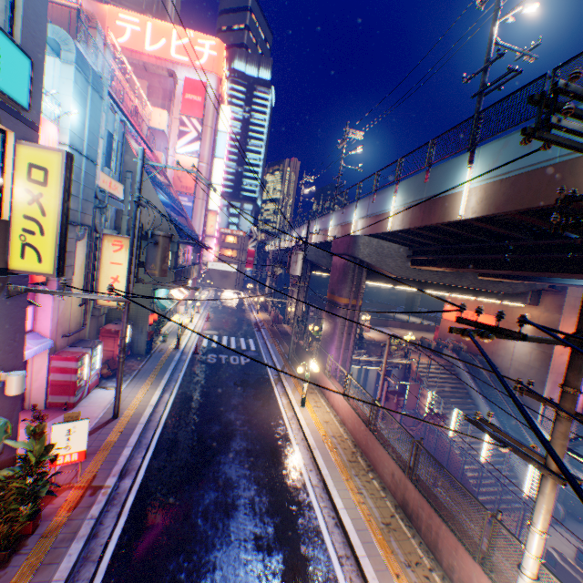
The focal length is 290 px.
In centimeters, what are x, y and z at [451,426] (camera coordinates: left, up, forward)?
(-1089, -922, 1986)

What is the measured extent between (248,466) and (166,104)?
40948 millimetres

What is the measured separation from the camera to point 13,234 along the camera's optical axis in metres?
5.75

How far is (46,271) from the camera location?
5.95m

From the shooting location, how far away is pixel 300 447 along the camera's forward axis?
11.3 m

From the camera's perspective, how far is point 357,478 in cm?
973

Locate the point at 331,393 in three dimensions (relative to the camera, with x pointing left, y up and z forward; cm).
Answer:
(-202, -522, 1486)

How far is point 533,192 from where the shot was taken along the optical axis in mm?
8375

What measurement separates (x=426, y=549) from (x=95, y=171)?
16.5 metres

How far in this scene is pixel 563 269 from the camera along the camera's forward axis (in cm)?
1048

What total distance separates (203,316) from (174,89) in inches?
1041

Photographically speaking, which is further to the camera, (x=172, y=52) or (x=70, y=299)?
(x=172, y=52)

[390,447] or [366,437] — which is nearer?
[390,447]

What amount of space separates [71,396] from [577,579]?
22.6 m

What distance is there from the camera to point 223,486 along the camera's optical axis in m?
8.82

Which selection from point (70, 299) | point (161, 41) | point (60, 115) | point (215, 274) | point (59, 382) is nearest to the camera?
point (60, 115)

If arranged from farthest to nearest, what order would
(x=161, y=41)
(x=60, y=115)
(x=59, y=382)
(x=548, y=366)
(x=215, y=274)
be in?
1. (x=215, y=274)
2. (x=161, y=41)
3. (x=548, y=366)
4. (x=59, y=382)
5. (x=60, y=115)

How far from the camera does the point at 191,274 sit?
26031mm

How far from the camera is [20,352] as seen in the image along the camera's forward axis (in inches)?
254

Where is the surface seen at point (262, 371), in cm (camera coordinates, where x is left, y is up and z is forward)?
(184, -510, 1866)

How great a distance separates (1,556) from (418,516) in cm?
953

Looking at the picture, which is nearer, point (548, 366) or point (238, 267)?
point (548, 366)

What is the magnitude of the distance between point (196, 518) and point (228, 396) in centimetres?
700
